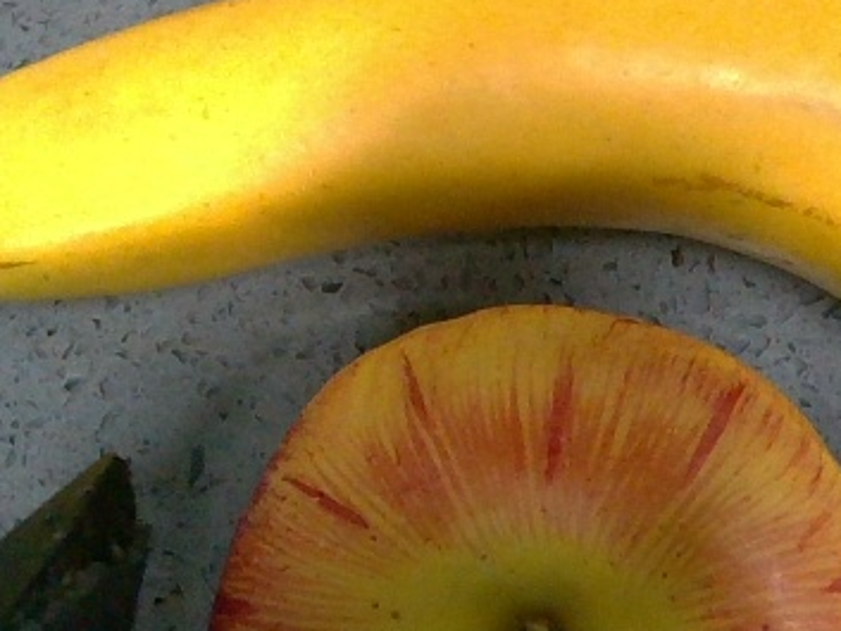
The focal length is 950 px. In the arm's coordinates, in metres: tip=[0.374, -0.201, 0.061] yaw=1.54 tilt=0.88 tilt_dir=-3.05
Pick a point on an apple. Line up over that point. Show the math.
Apple: pixel (558, 575)
Where the gripper would land: (501, 465)
Error right in the picture ≈ 0.005 m
Error up in the picture ≈ -0.012 m
Picture right, in the arm's axes = (cos(yaw), sin(yaw)) = (cos(1.54), sin(1.54)) = (0.031, 1.000)
Picture up, in the arm's axes = (-sin(yaw), cos(yaw)) = (-1.000, 0.031)
Move = error right * picture right + error up * picture up = 0.005 * (0.031, 1.000) + (-0.012) * (-1.000, 0.031) = (0.012, 0.005) m
Goal = tip + move = (0.374, -0.201) + (0.012, 0.005) = (0.386, -0.196) m
Length of the move = sqrt(0.012^2 + 0.005^2) = 0.013 m
Lined up before moving (within 0.02 m)? 0.013 < 0.02, so yes
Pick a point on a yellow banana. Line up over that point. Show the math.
Yellow banana: pixel (792, 110)
Where the gripper would land: (501, 465)
Error right in the picture ≈ 0.036 m
Error up in the picture ≈ 0.043 m
Picture right, in the arm's axes = (cos(yaw), sin(yaw)) = (cos(1.54), sin(1.54)) = (0.031, 1.000)
Picture up, in the arm's axes = (-sin(yaw), cos(yaw)) = (-1.000, 0.031)
Move = error right * picture right + error up * picture up = 0.036 * (0.031, 1.000) + 0.043 * (-1.000, 0.031) = (-0.042, 0.037) m
Goal = tip + move = (0.374, -0.201) + (-0.042, 0.037) = (0.332, -0.164) m
Length of the move = sqrt((-0.042)^2 + 0.037^2) = 0.056 m
Lined up before moving (within 0.02 m)? 0.056 >= 0.02, so no
